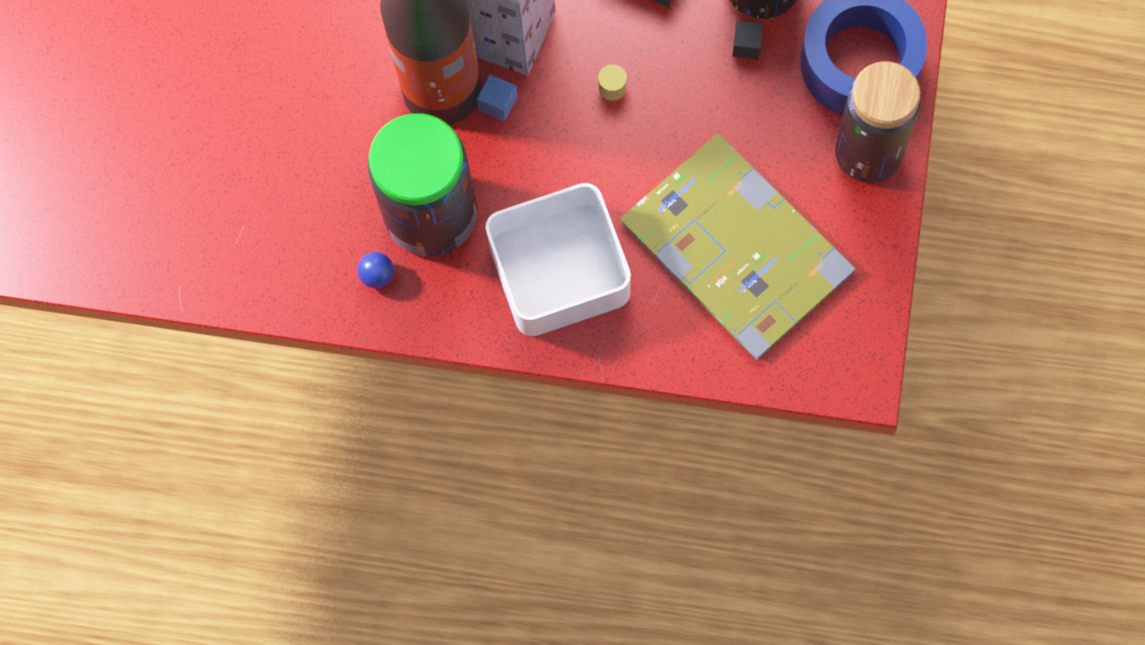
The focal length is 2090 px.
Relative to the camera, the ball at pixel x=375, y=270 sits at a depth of 192 cm.
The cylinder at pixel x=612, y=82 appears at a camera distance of 197 cm.
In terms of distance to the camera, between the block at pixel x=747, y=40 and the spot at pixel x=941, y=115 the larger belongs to the spot at pixel x=941, y=115.
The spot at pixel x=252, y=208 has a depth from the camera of 197 cm.
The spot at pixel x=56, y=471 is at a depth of 269 cm.
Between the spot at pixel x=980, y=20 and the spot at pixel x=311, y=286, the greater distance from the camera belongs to the spot at pixel x=980, y=20.
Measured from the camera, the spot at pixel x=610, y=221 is 190 cm away.
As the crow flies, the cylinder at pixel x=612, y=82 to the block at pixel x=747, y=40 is 13 cm.
